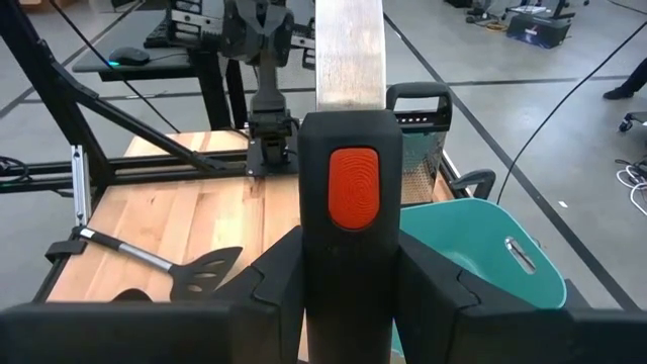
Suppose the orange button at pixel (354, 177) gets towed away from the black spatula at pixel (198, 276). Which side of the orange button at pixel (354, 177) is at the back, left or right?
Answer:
Left.
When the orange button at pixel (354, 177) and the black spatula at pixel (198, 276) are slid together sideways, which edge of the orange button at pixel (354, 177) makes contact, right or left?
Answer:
Left.
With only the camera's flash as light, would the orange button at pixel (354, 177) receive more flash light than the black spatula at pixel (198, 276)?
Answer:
Yes.
